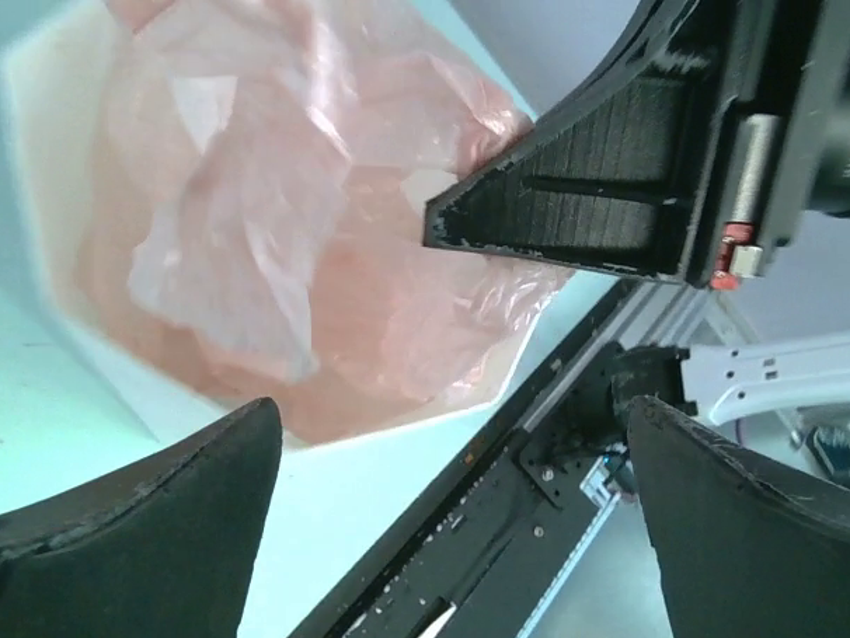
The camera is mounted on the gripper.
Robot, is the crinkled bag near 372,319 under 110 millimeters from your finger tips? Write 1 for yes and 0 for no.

1

